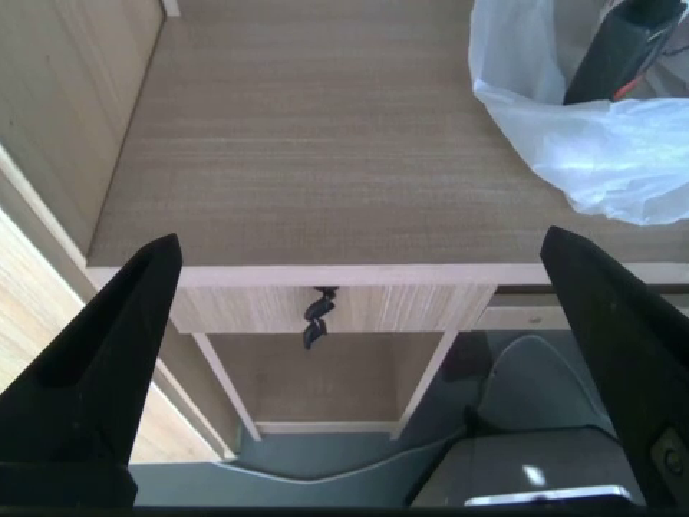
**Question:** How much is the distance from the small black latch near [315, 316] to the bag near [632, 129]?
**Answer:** approx. 9.3 inches

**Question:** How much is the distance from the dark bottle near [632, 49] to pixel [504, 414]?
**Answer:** approx. 28.7 inches

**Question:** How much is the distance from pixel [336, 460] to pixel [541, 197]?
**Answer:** approx. 26.2 inches

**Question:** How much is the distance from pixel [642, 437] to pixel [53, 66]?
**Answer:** approx. 13.0 inches

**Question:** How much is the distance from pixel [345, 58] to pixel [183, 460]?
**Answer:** approx. 26.0 inches

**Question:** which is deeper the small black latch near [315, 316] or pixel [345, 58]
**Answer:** pixel [345, 58]

